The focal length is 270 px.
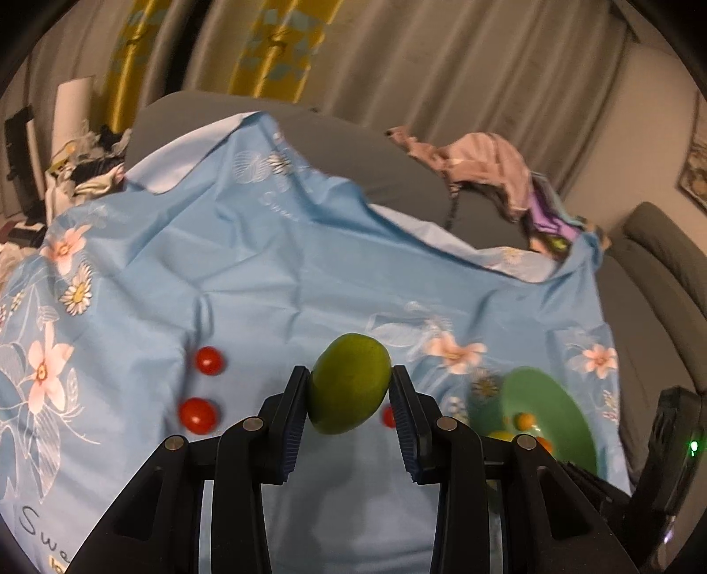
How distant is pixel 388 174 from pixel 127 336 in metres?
0.530

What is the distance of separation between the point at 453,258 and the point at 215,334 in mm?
518

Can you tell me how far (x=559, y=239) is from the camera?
0.568 m

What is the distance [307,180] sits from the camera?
443mm

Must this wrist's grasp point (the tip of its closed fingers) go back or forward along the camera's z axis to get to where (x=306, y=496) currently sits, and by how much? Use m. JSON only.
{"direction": "forward", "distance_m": 0.047}

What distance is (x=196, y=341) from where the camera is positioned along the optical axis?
22.8cm

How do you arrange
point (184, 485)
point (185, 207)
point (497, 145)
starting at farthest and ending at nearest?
point (497, 145) → point (185, 207) → point (184, 485)

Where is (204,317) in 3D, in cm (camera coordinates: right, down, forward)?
(-14.8, 1.4, 24.4)

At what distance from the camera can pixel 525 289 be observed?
573 millimetres

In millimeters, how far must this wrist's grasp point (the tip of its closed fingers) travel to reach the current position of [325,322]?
171

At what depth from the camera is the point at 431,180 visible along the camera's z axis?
1.814ft

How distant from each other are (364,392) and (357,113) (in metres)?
0.976

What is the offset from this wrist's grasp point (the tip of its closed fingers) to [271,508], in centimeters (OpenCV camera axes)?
(-6.2, 12.4, 2.9)

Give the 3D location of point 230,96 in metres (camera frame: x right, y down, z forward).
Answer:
(-0.270, -0.461, 0.433)

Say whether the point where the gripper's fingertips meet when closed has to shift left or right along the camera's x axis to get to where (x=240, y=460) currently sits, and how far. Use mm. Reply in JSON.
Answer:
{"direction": "left", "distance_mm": 29}

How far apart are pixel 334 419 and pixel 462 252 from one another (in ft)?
1.811

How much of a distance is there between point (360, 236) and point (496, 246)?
1.138ft

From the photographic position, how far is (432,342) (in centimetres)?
32.7

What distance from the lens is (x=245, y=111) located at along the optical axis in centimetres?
40.8

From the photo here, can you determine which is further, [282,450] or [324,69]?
[324,69]

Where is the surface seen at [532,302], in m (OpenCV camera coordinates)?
(0.465, 0.000, 0.591)

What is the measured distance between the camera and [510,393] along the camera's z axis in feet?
0.979

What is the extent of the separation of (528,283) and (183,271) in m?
0.712

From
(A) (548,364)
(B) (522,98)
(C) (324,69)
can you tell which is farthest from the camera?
(B) (522,98)

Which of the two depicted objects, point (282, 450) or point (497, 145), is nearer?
point (282, 450)

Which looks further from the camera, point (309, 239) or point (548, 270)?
point (548, 270)

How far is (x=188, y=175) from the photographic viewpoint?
0.416m
